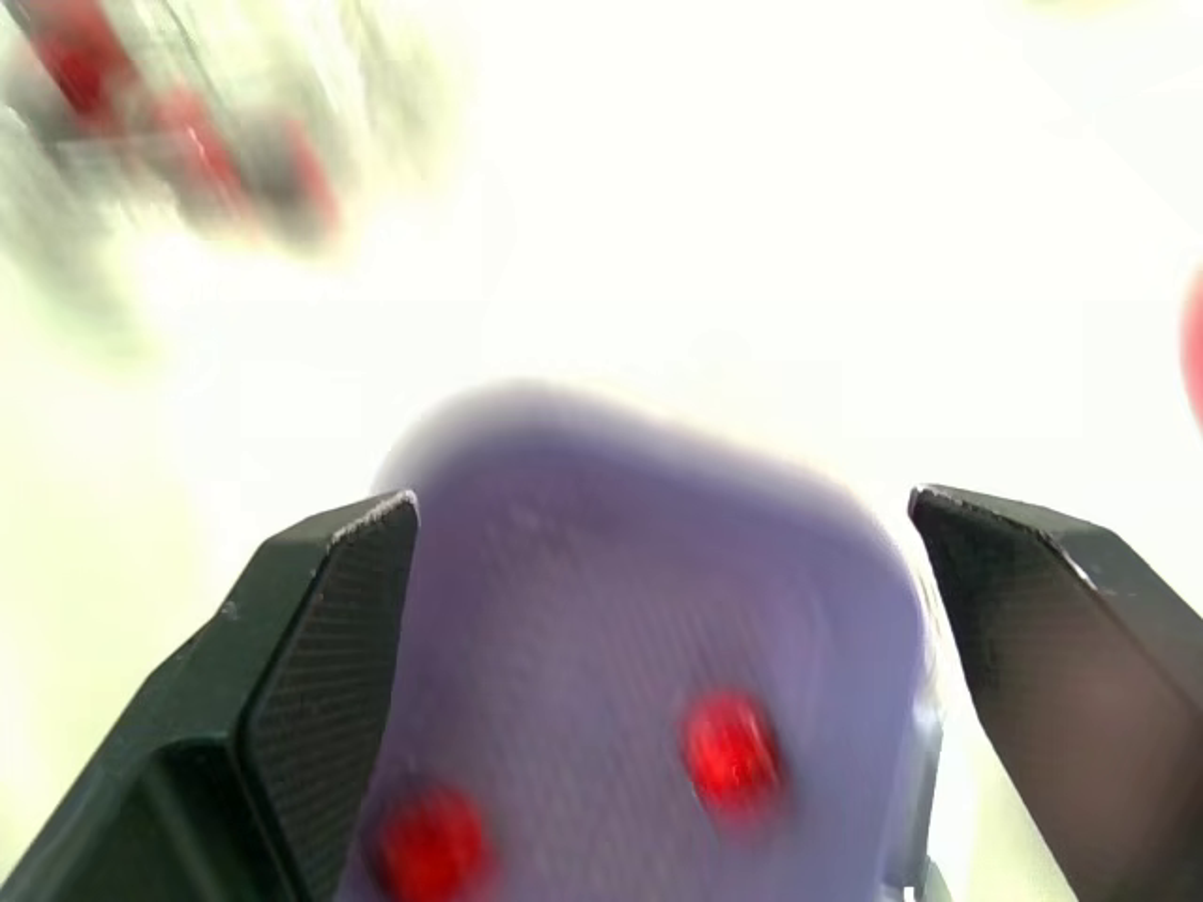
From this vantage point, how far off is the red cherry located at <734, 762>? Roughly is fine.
approx. 0.21 m
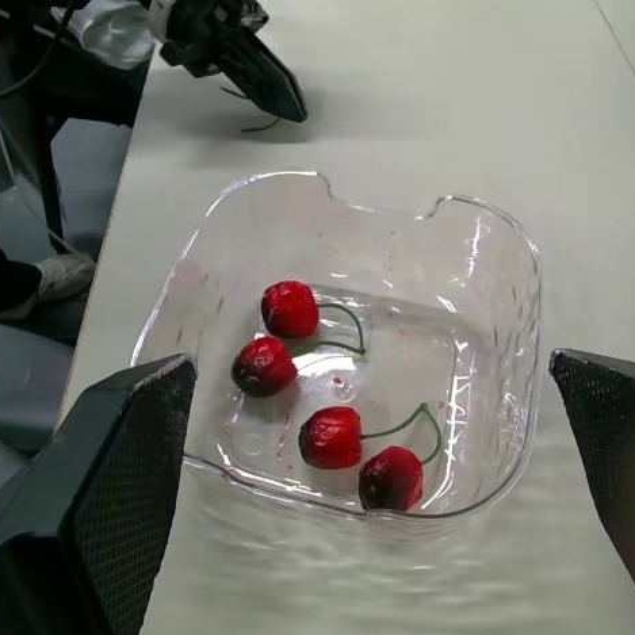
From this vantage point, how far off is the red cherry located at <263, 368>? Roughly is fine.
approx. 0.26 m
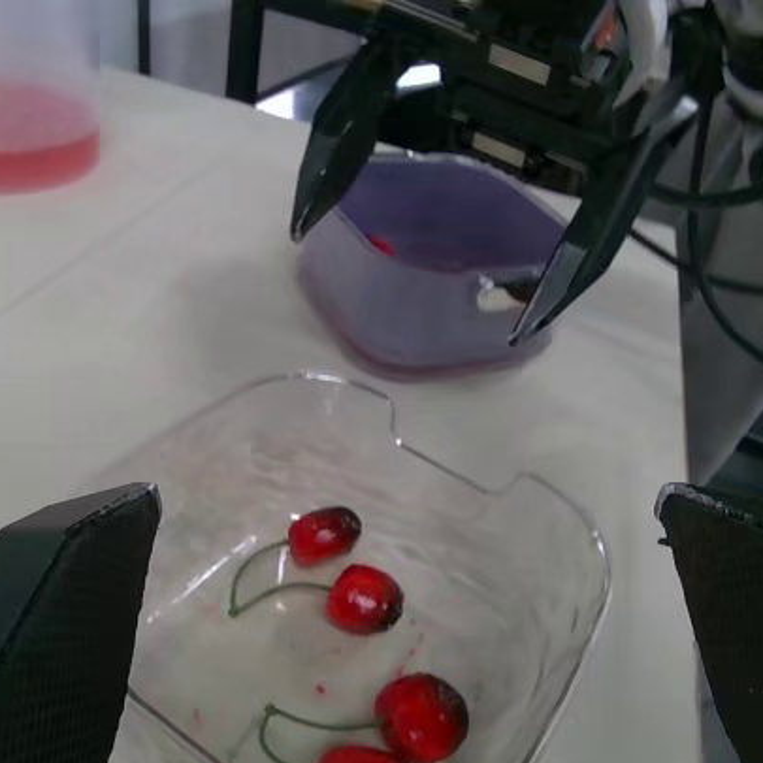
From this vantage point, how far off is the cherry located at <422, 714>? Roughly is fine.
approx. 0.25 m
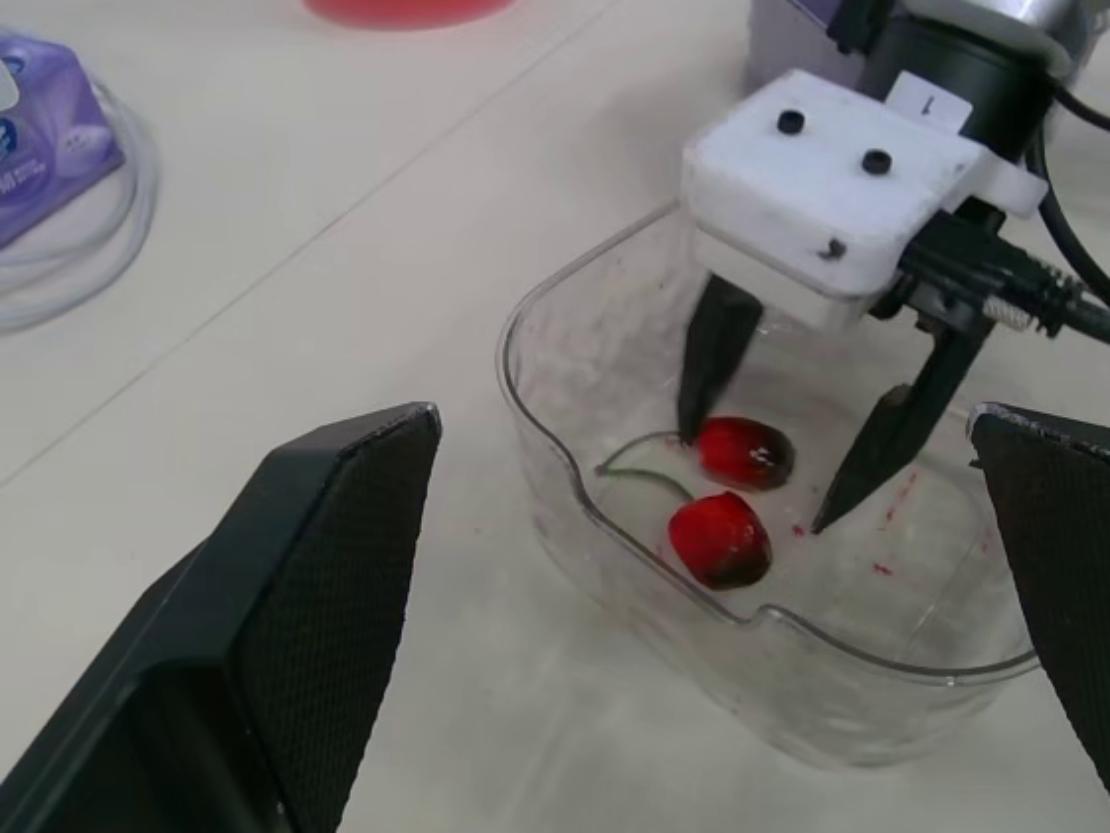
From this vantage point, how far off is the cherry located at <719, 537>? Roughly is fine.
approx. 0.23 m
